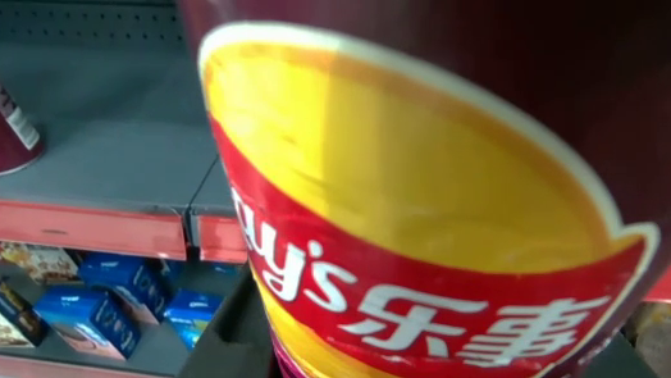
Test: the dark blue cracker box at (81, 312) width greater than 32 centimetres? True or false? False
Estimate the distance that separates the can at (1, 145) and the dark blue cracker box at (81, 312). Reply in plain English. The distance is about 32.6 centimetres.
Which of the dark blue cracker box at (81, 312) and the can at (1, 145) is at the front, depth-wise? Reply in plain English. The can is the nearer one.
